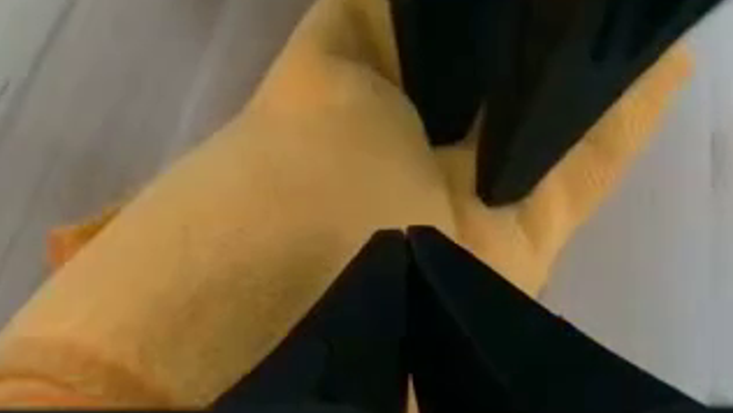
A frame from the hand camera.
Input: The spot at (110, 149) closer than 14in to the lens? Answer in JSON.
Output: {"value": true}
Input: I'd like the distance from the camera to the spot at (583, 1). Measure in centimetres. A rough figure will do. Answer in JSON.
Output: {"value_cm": 12}
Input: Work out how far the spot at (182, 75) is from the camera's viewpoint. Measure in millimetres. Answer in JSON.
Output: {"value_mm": 166}
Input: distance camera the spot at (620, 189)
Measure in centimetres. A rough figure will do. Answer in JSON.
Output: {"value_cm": 19}
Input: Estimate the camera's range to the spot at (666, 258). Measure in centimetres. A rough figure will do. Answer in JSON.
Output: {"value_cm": 19}
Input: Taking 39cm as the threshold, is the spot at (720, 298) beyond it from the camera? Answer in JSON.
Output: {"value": false}
